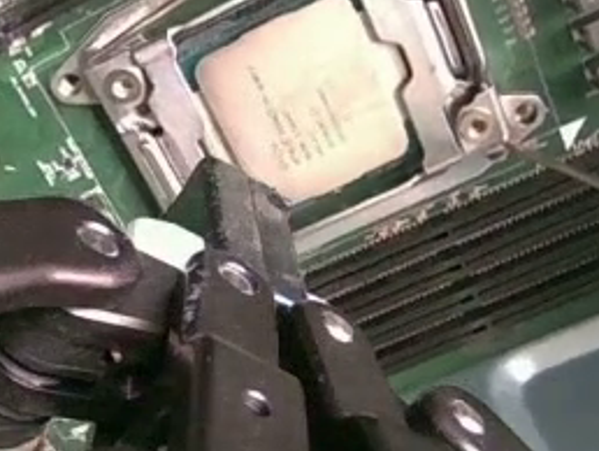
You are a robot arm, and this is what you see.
Where along the depth axis is the spot at x=145, y=133, counting from the camera in mm? No need to be exact. 220
From where the camera sits, does the spot at x=381, y=145 lie nearer than the spot at x=112, y=247? No.
Work out how far the spot at x=437, y=252 is from the camera's viewpoint. Give it in mm. No need to be exact. 249
